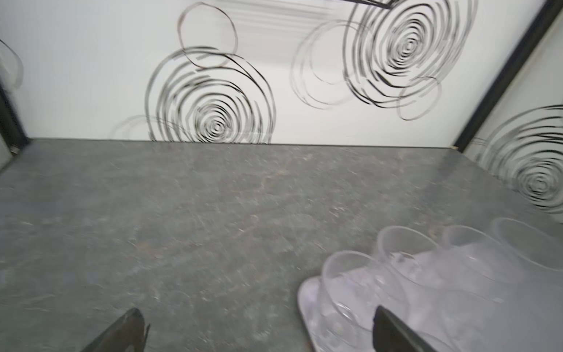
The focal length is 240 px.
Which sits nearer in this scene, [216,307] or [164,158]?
[216,307]

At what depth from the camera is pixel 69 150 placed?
472 millimetres

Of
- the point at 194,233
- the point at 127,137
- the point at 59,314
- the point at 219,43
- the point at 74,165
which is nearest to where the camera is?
the point at 59,314

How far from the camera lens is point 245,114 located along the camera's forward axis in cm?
62.5

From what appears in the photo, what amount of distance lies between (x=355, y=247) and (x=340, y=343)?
150 millimetres

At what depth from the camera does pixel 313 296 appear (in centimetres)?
32.5

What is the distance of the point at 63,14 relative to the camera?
0.433 metres

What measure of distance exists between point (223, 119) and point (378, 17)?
41.9 centimetres

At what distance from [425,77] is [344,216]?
0.465 metres

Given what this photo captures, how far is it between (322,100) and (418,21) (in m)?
0.266

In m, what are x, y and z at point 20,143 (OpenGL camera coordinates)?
(-0.576, 0.067, -0.490)

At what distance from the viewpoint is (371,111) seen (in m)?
0.706

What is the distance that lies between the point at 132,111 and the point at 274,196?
38.8 centimetres

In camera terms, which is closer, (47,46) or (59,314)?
(59,314)

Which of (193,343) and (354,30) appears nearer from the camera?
(193,343)

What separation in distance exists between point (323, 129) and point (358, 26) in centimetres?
24.0

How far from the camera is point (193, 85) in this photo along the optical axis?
558 millimetres

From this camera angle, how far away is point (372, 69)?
2.115 ft

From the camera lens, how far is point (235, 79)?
0.577 meters

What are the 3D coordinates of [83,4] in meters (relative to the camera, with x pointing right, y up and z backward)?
(-0.376, 0.303, -0.434)

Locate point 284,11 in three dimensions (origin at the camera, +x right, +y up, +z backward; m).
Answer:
(0.002, 0.326, -0.526)

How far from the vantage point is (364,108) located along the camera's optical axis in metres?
0.697

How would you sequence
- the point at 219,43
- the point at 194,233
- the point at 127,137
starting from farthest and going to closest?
1. the point at 127,137
2. the point at 219,43
3. the point at 194,233
